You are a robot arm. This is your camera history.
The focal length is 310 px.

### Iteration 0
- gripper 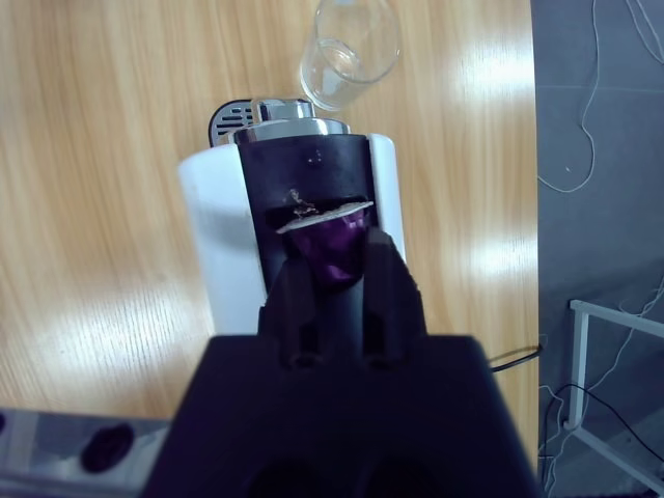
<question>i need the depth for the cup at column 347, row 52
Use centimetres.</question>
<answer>32.5 cm</answer>
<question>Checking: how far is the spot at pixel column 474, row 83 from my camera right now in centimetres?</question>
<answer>37.6 cm</answer>
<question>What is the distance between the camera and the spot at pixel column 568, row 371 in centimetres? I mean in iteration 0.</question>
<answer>164.9 cm</answer>
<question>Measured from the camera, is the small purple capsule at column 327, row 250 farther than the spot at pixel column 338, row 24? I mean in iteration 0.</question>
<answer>No</answer>

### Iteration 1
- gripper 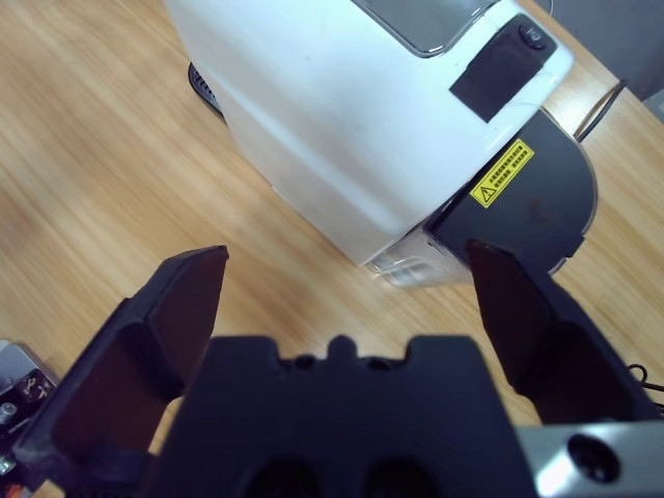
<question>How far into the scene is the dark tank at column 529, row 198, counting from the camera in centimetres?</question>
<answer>16.7 cm</answer>
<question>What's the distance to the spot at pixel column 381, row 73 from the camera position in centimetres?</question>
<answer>11.9 cm</answer>
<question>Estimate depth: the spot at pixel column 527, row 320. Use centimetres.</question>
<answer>8.3 cm</answer>
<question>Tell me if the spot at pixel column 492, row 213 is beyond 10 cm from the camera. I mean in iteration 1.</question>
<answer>Yes</answer>

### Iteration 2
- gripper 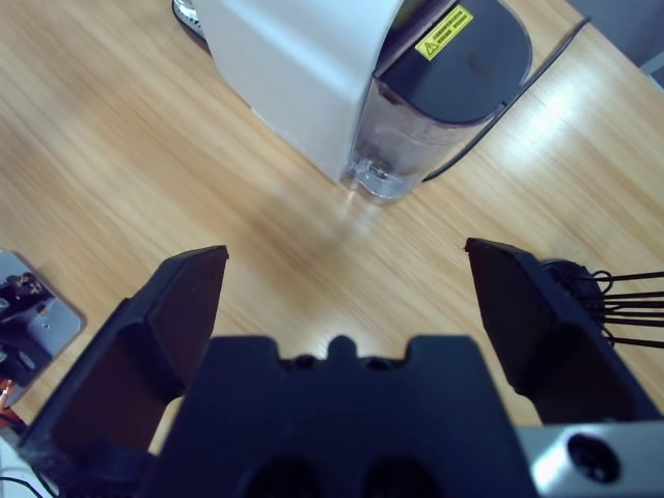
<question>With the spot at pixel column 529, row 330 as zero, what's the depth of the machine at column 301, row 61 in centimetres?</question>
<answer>12.3 cm</answer>
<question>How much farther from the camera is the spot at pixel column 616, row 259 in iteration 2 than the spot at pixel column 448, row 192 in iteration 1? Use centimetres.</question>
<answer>23.6 cm</answer>

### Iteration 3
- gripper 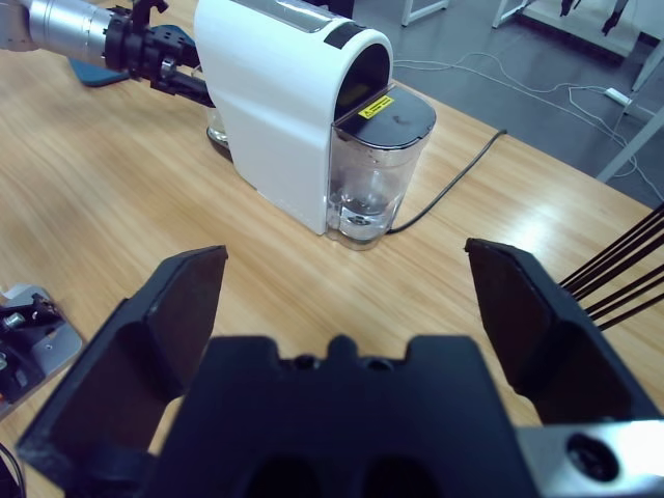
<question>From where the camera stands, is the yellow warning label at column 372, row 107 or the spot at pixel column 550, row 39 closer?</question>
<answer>The yellow warning label at column 372, row 107</answer>
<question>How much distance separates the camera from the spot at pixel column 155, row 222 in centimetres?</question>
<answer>40.8 cm</answer>
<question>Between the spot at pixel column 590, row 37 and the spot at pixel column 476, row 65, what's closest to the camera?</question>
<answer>The spot at pixel column 476, row 65</answer>
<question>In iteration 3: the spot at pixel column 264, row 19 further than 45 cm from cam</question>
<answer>No</answer>
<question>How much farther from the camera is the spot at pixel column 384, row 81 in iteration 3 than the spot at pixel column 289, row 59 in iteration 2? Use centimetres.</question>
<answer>10.7 cm</answer>
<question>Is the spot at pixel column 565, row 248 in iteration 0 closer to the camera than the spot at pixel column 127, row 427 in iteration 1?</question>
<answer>No</answer>
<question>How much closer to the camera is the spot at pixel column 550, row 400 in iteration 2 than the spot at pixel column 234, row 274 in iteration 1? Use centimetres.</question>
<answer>23.1 cm</answer>
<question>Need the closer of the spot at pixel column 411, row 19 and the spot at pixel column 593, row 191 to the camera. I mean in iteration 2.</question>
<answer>The spot at pixel column 411, row 19</answer>
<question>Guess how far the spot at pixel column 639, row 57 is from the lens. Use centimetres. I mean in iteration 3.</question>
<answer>285.7 cm</answer>
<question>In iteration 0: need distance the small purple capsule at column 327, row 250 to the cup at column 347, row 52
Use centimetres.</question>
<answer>31.1 cm</answer>
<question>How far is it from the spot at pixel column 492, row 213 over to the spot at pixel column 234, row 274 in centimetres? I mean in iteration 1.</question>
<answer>23.9 cm</answer>
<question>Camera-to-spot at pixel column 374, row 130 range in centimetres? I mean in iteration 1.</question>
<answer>13.4 cm</answer>
